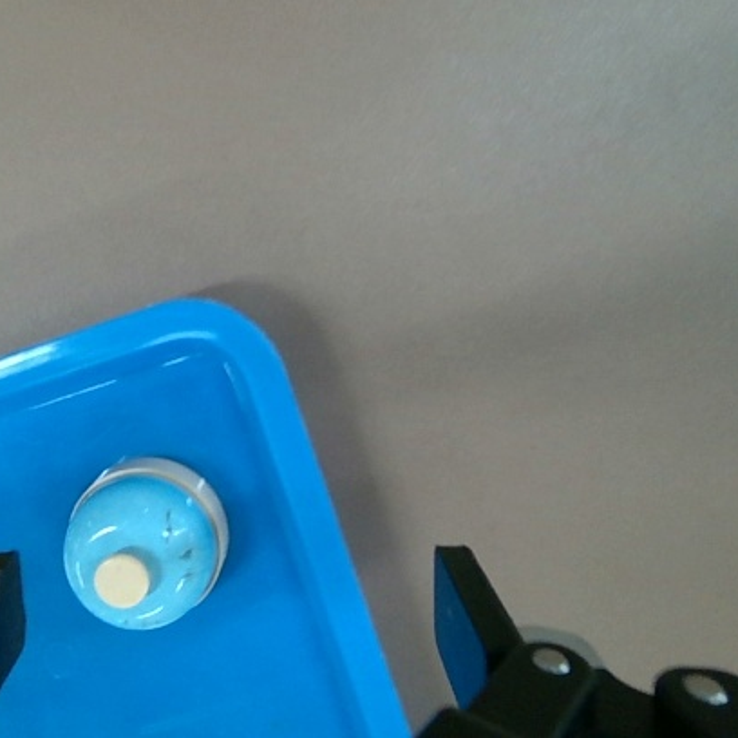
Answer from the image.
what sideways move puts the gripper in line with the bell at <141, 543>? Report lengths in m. Close to 0.037 meters to the left.
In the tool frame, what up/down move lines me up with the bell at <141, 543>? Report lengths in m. Move 0.039 meters down.
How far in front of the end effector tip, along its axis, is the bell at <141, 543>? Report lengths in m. 0.091 meters ahead.
